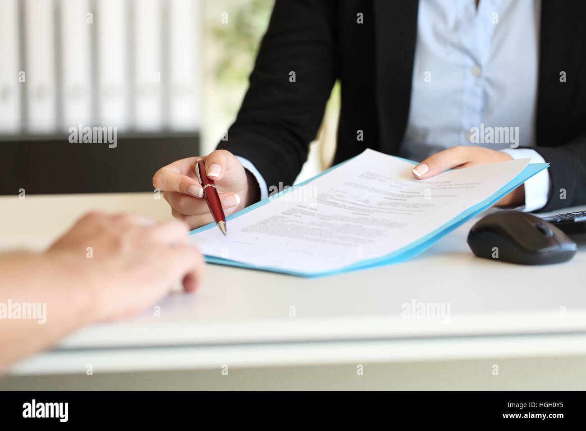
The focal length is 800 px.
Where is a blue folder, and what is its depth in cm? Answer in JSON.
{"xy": [397, 254], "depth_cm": 71.0}
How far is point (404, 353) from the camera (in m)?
0.587
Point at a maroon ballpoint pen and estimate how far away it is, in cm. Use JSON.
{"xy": [211, 196], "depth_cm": 82.1}
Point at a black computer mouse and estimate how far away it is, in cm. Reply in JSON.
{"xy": [519, 240], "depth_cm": 71.0}
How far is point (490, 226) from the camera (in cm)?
72.5
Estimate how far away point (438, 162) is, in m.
0.876
